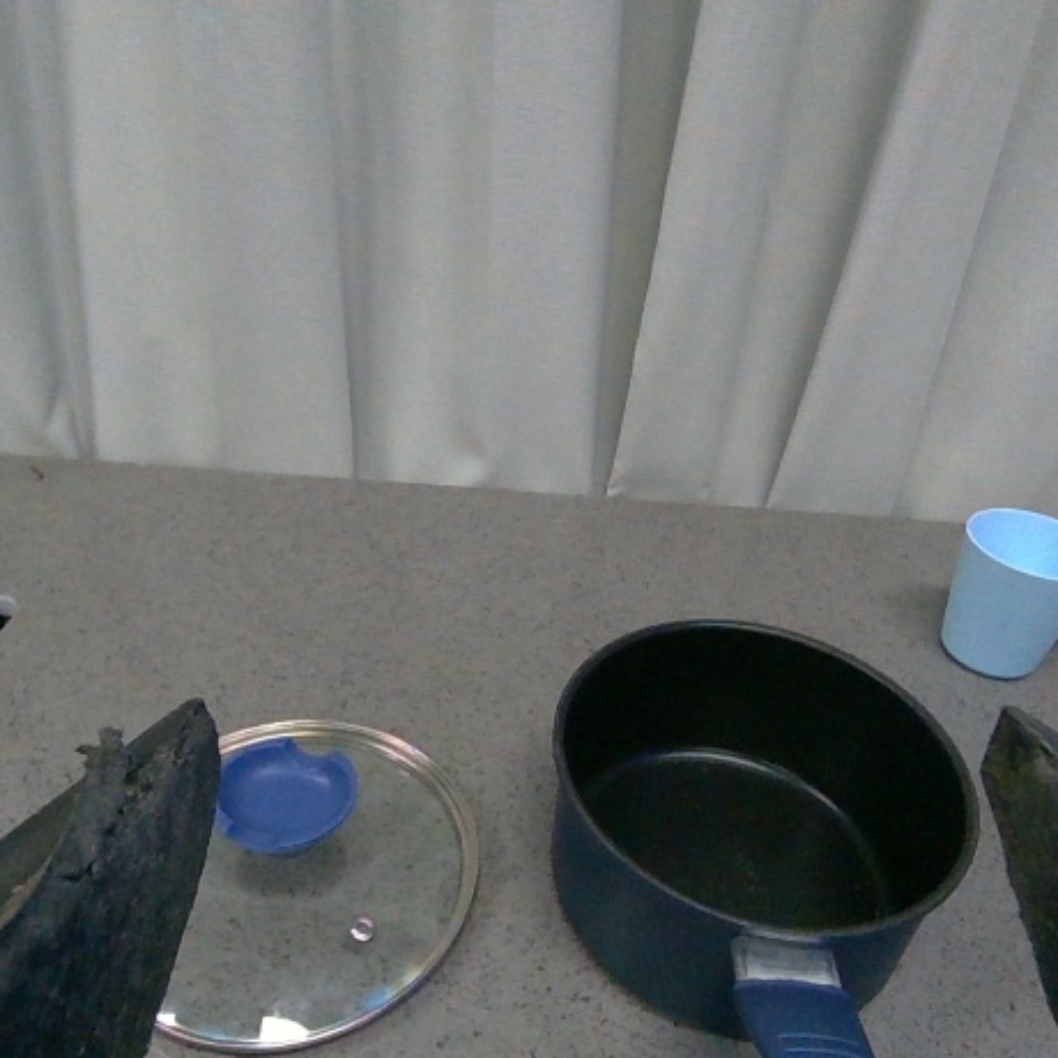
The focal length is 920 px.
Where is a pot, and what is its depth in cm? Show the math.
Location: (764, 829)
Endpoints: (681, 1020), (814, 642)
Apparent size = √((814 − 681)² + (1020 − 642)²) = 401 px
Physical size ≈ 17.8 cm
Distance from the camera = focal length × physical size / apparent size = 920 × 17.8 / 401 = 40.8 cm
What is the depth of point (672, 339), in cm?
62.4
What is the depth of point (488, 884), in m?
0.409
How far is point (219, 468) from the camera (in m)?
0.713
